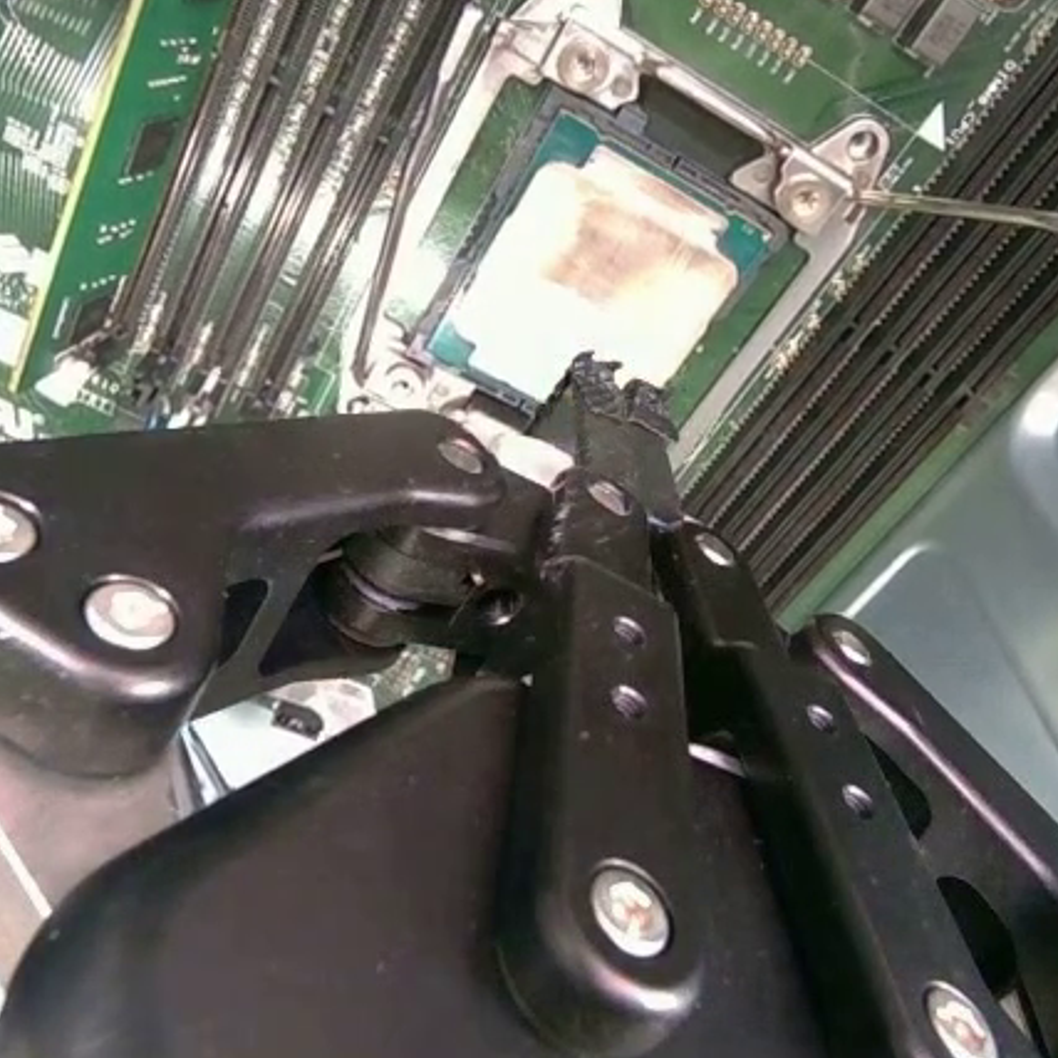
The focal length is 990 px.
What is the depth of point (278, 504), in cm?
8.9
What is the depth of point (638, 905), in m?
0.062
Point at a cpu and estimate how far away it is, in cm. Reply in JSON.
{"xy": [598, 258], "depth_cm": 18.0}
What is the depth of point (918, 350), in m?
0.198
